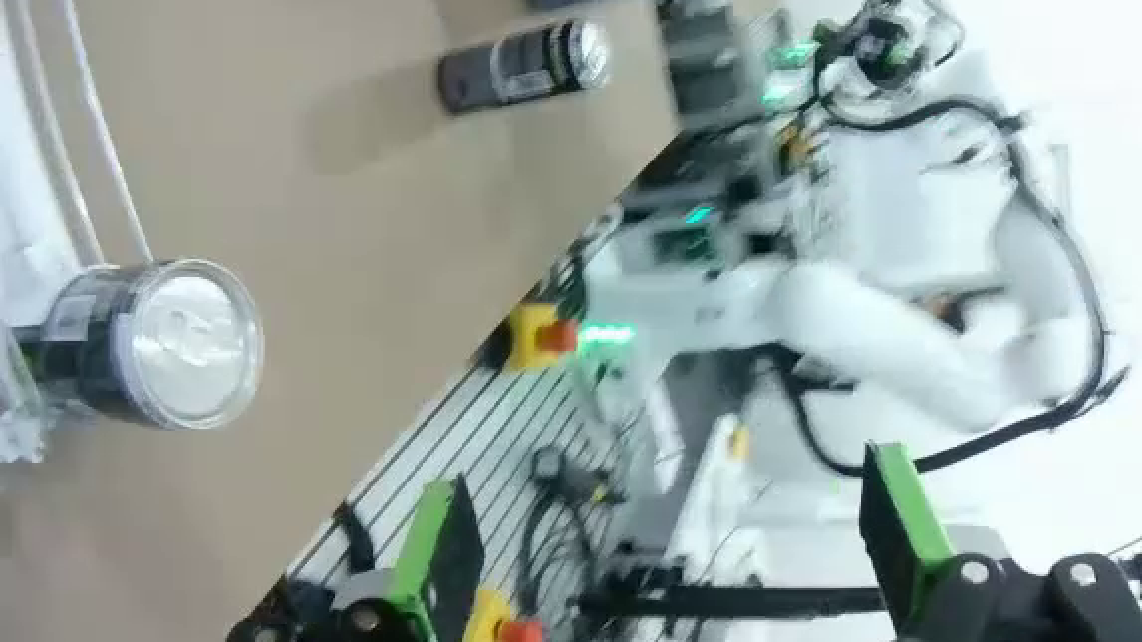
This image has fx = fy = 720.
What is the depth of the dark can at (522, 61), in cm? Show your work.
True size ≈ 5.2 cm
Edges: (517, 34), (530, 99)
Apparent size = √((530 − 517)² + (99 − 34)²) = 66 px
Depth = focal length × true size ÷ apparent size = 720 × 5.2 ÷ 66 = 56.7 cm
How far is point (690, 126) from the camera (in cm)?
256.8
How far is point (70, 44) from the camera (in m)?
0.272
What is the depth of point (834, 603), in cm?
70.1
